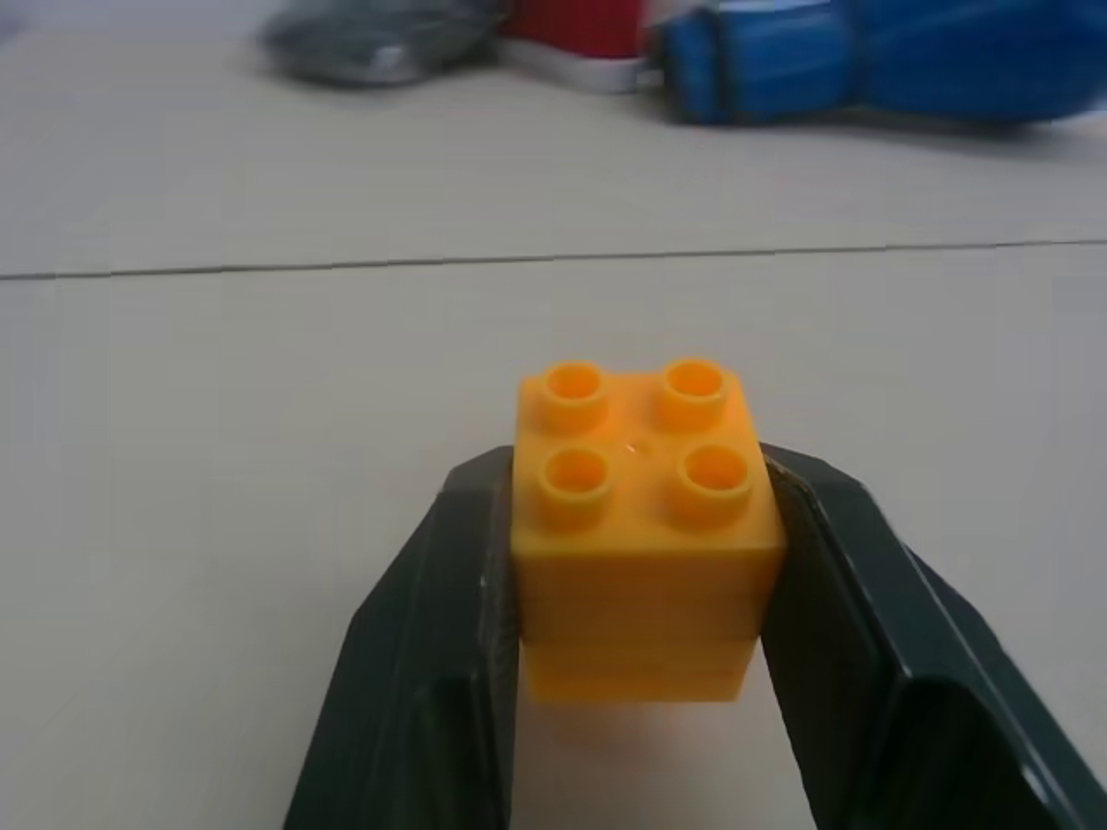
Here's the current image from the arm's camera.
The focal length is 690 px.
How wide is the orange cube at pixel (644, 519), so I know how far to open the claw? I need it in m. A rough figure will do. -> 0.03 m
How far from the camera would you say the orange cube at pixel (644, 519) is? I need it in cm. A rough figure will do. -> 8 cm
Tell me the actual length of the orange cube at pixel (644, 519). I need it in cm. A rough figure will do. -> 4 cm
